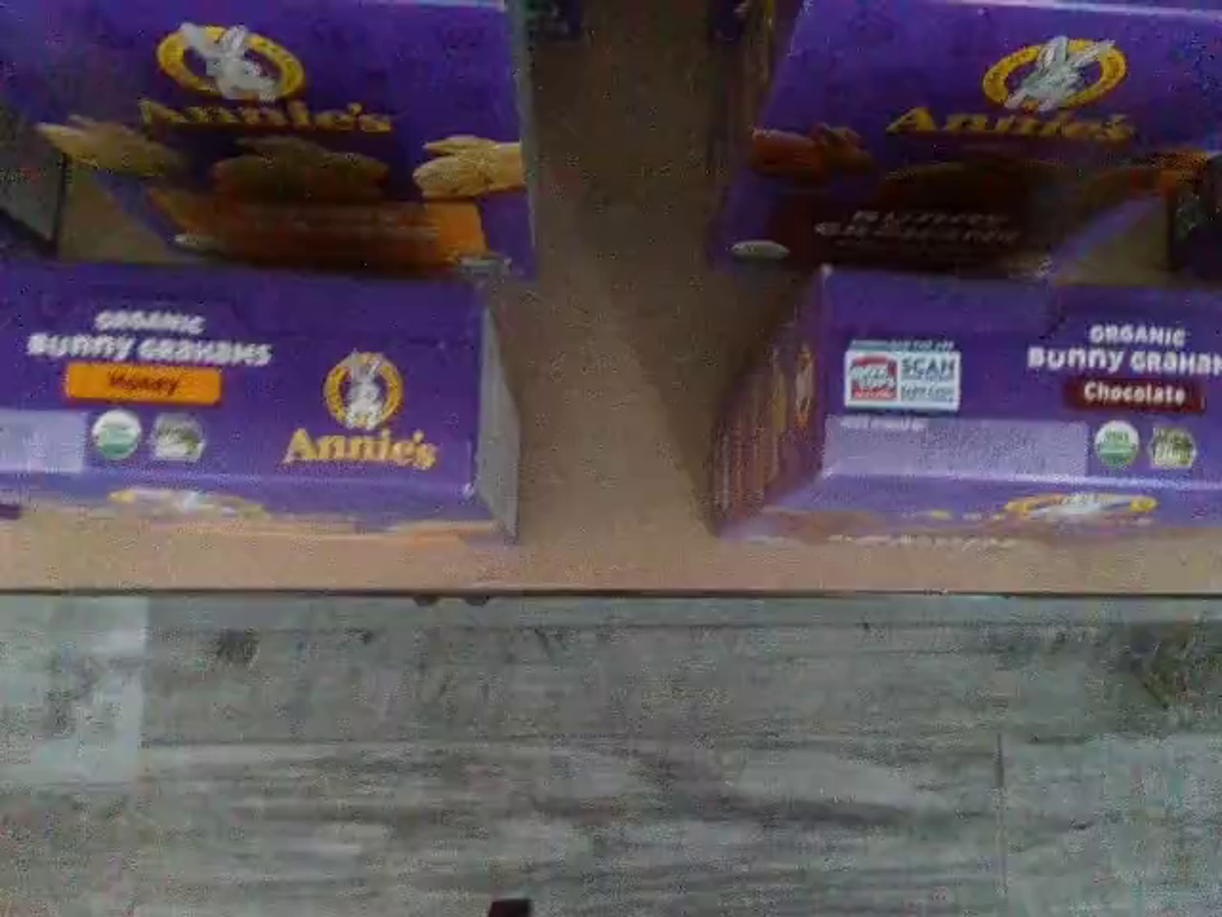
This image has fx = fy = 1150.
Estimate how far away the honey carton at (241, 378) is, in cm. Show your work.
Actual size ~ 4.8 cm
Edges: (234, 495), (248, 270)
Size in the image = sqrt((248 - 234)**2 + (495 - 270)**2) = 225 px
Distance from the camera = focal length * actual size / size in the image = 1150 * 4.8 / 225 = 24.5 cm
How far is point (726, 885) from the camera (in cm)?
49.7
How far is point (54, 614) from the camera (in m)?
0.50
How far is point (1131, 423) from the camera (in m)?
0.25
